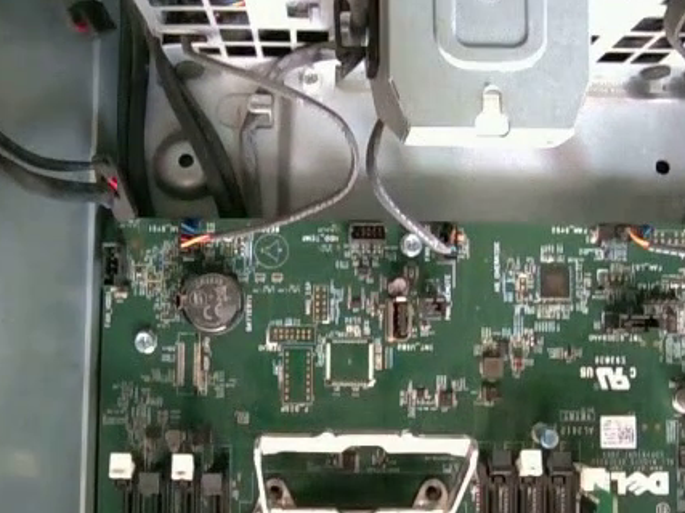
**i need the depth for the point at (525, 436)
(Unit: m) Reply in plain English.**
0.225 m, roughly.

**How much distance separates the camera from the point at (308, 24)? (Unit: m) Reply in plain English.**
0.214 m from the camera.

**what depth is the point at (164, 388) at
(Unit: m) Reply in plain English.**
I'd estimate 0.221 m.

